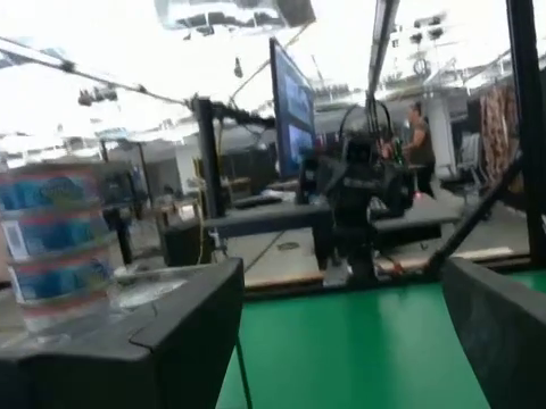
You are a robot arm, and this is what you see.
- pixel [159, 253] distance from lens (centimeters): 508
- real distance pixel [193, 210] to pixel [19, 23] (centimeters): 254
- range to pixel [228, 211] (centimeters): 138
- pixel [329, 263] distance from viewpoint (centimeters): 91
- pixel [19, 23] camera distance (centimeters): 330
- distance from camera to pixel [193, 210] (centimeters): 496
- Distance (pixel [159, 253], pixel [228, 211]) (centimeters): 398
